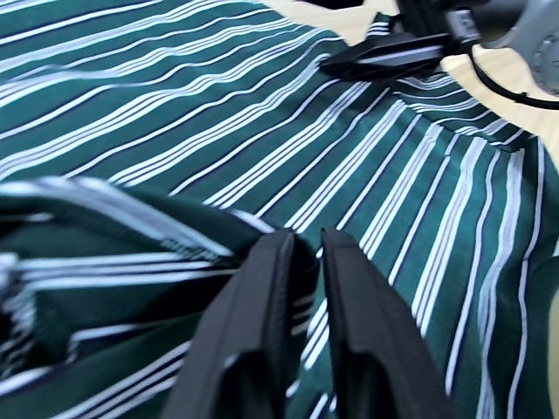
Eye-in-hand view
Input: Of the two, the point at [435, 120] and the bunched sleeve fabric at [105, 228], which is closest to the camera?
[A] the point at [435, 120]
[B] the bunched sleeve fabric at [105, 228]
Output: B
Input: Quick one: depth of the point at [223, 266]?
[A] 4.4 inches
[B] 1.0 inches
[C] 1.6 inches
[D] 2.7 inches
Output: A
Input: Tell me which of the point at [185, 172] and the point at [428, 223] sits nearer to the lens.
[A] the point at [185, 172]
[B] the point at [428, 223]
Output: A
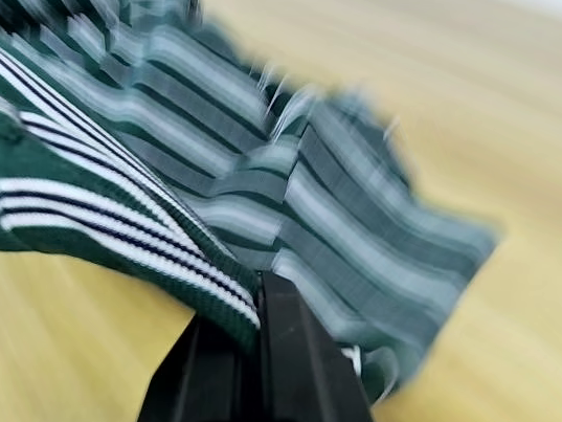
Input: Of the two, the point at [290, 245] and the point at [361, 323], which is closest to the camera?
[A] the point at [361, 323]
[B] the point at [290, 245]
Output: A
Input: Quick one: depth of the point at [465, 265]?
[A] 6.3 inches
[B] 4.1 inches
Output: A
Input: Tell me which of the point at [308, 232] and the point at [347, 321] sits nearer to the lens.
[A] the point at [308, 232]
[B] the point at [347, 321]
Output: B
